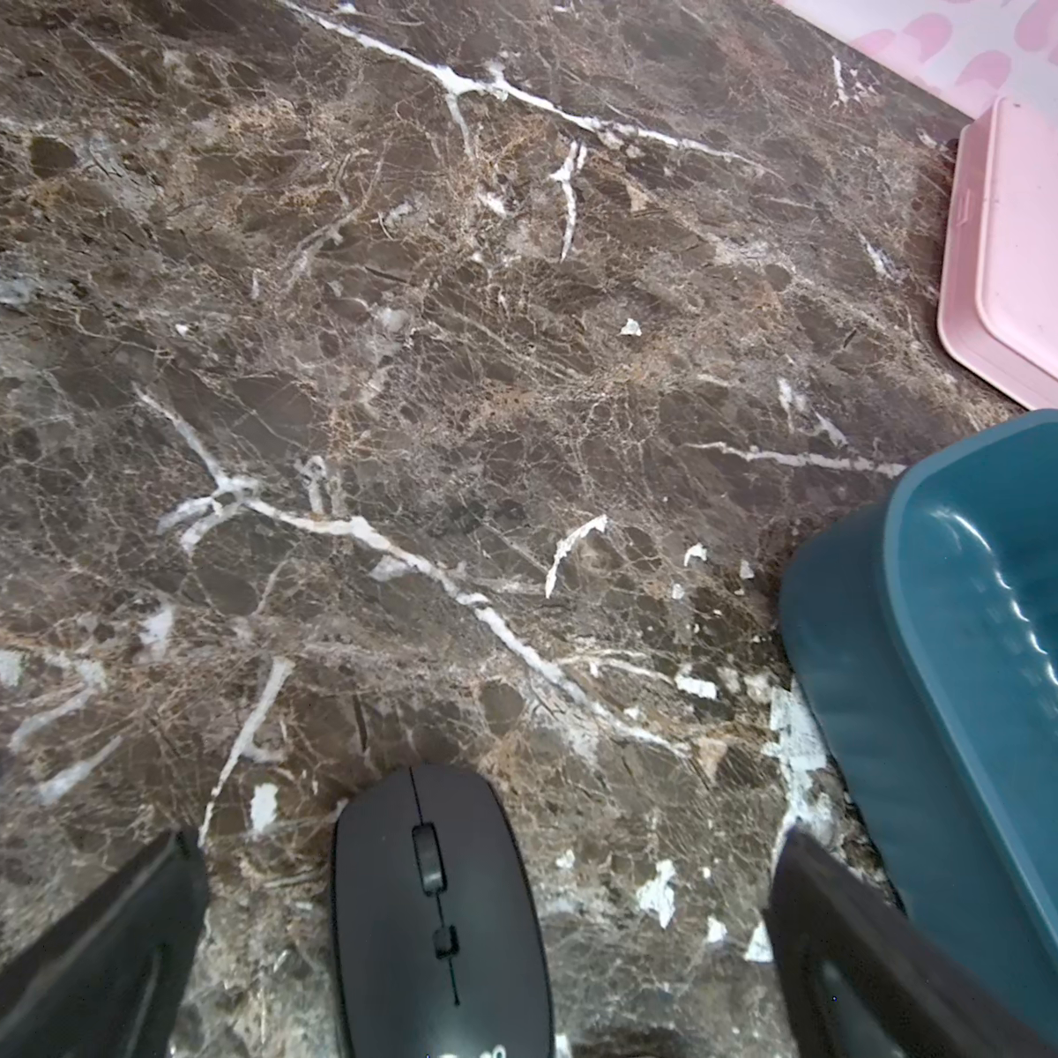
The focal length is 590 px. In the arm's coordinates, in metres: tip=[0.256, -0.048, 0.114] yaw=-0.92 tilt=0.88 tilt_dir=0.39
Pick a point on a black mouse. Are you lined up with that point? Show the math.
Black mouse: at (443, 916)
Spot straight below the gripper: (398, 823)
Gap right in the image ≈ 0.012 m
Gap up in the image ≈ -0.022 m
Image right, in the arm's axes = (cos(yaw), sin(yaw)) = (cos(-0.92), sin(-0.92)) = (0.606, -0.796)
Image up, in the arm's axes = (-sin(yaw), cos(yaw)) = (0.796, 0.606)
Move = gap right · image right + gap up · image up = 0.012 · (0.606, -0.796) + (-0.022) · (0.796, 0.606) = (-0.010, -0.023) m
Goal = tip + move = (0.256, -0.048) + (-0.010, -0.023) = (0.246, -0.071) m
Distance to move = √((-0.010)² + (-0.023)²) = 0.025 m
Lined up (within 0.02 m)? 0.025 ≥ 0.02, so no
